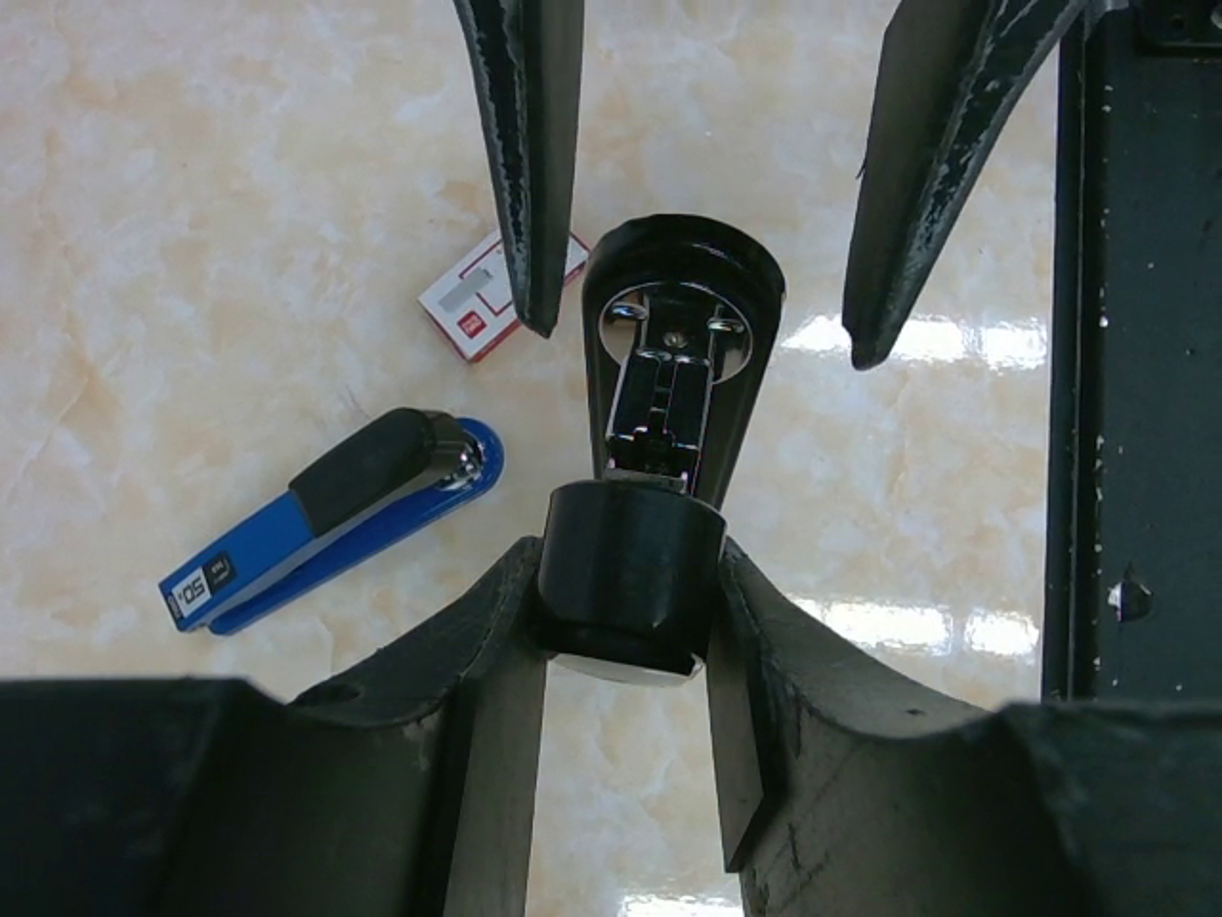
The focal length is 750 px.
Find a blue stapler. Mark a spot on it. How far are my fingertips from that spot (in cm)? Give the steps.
Where the fingertips would meet: at (625, 556), depth ≈ 14.9 cm
Blue stapler: at (413, 467), depth ≈ 27.4 cm
Ahead = object depth − fingertip depth = 27.4 − 14.9 = 12.5 cm
Right of the fingertips ≈ -7.7 cm
Down from the fingertips ≈ -1.6 cm
Distance = √(ahead² + right² + down²) = √(12.5² + (-7.7)² + (-1.6)²) = 14.8 cm
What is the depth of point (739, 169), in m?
0.35
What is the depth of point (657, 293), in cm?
12.9
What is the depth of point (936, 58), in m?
0.09
